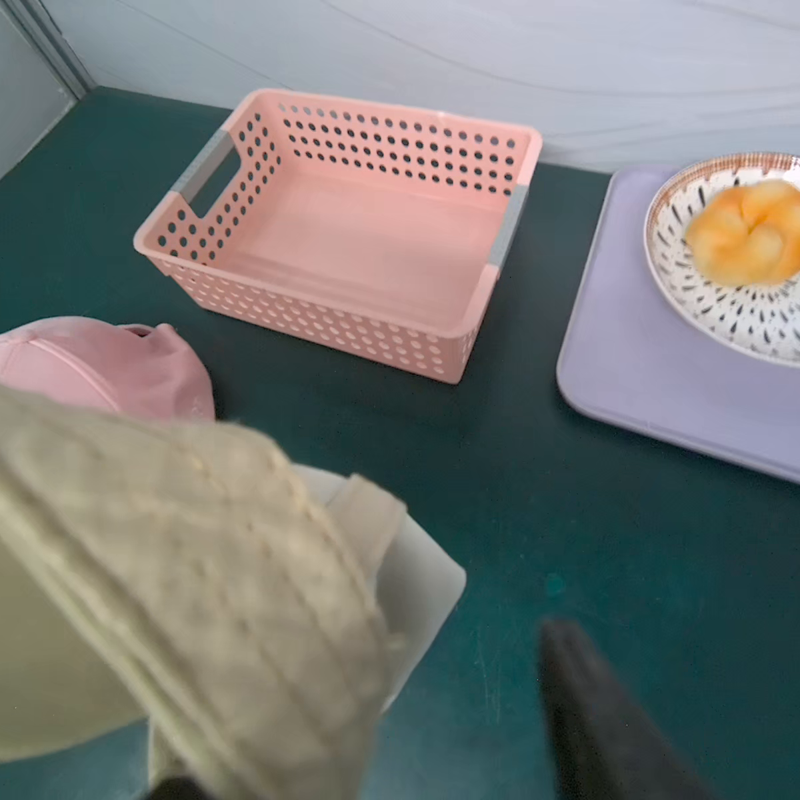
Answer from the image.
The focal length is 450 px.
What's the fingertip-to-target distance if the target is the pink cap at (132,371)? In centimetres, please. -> About 30.6 cm
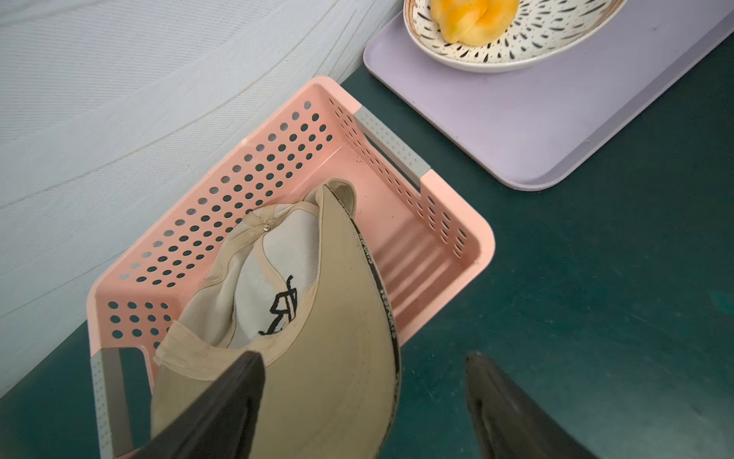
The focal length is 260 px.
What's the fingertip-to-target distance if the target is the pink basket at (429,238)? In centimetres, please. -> About 15.6 cm
